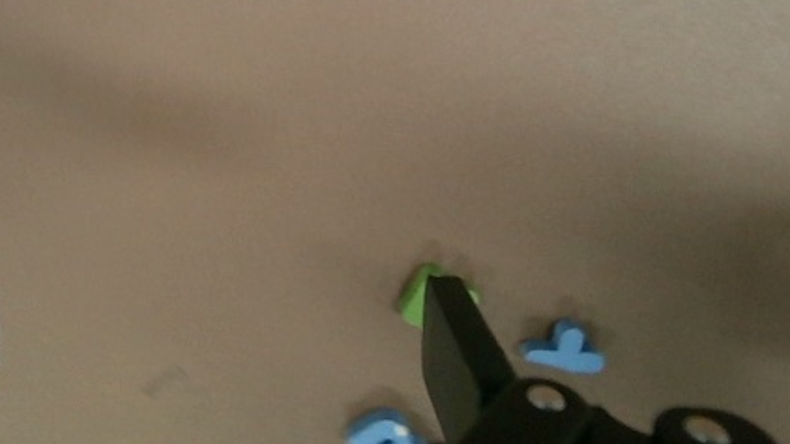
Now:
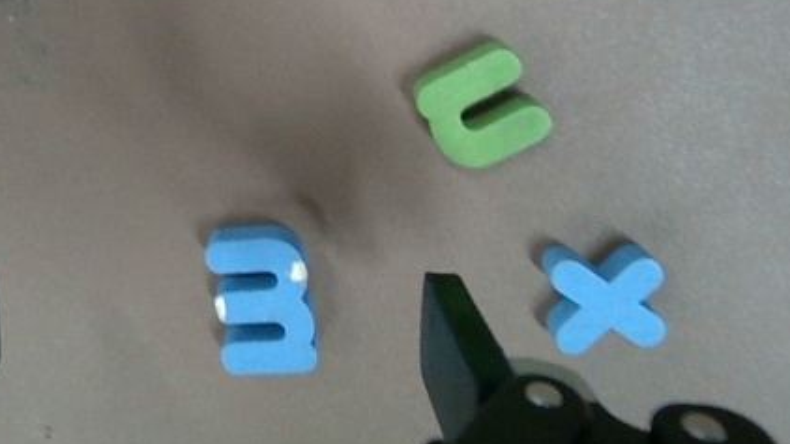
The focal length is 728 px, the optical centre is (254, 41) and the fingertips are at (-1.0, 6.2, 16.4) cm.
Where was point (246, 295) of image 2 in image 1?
out of view
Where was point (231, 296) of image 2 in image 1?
out of view
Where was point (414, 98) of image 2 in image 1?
[402, 316]
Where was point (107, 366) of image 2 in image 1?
out of view
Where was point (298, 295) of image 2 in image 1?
[408, 442]
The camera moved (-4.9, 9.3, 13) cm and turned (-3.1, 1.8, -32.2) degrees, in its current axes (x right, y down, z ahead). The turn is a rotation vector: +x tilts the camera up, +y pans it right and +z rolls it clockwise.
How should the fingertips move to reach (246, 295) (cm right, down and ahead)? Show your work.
In image 1: out of view, so can't triangulate
Depth by eye ≈ 17.6 cm
Right of the camera = (x − centre x) × depth / focal length = (246 − 254) × 17.6 / 728 = -0.2 cm
Down from the camera = (y − centre y) × depth / focal length = (295 − 41) × 17.6 / 728 = 6.1 cm
Offset = (right, down, depth) − fingertips = (-0.2, 6.1, 17.6) − (-1.0, 6.2, 16.4) = (0.8, -0.1, 1.2) cm
Would the fingertips close on that exact spot? maybe
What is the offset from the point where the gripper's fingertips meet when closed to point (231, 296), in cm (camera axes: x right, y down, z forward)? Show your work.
In image 1: out of view, so can't triangulate
Depth by eye ≈ 17.7 cm
Right of the camera = (x − centre x) × depth / focal length = (231 − 254) × 17.7 / 728 = -0.6 cm
Down from the camera = (y − centre y) × depth / focal length = (296 − 41) × 17.7 / 728 = 6.2 cm
Offset = (right, down, depth) − fingertips = (-0.6, 6.2, 17.7) − (-1.0, 6.2, 16.4) = (0.4, 0.0, 1.3) cm
Would the fingertips close on that exact spot? maybe
